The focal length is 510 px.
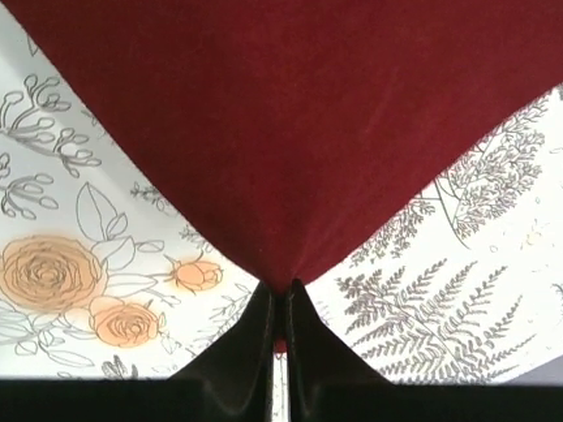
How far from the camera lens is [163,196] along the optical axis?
18.5 cm

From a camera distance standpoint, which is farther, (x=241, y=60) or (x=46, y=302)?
(x=46, y=302)

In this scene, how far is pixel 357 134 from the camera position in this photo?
0.592 feet

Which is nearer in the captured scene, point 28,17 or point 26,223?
point 28,17

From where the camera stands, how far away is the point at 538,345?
12.04 inches

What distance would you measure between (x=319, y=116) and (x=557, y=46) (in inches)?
3.47

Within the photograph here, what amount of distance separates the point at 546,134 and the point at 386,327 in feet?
0.388

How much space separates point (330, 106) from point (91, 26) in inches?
3.03

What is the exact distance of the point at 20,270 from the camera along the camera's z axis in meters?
0.190

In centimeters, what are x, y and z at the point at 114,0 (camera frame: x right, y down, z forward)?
(-4.6, -5.8, 14.1)

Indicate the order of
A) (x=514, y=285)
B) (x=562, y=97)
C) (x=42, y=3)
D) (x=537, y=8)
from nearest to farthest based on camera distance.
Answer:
(x=42, y=3) < (x=537, y=8) < (x=562, y=97) < (x=514, y=285)

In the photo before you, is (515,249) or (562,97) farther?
(515,249)

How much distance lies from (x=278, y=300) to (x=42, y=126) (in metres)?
0.097

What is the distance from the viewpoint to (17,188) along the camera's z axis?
0.171 m

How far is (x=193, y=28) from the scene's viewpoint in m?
0.150

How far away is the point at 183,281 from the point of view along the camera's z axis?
0.696 feet

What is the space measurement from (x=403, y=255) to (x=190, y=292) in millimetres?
96

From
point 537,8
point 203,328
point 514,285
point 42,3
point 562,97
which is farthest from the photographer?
point 514,285

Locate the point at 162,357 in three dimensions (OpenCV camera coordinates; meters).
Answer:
(-0.055, 0.068, 0.236)

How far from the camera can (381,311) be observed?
25.3cm

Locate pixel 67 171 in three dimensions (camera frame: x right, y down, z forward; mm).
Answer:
(-72, -13, 171)

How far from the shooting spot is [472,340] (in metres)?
0.286

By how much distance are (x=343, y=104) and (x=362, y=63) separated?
15 mm
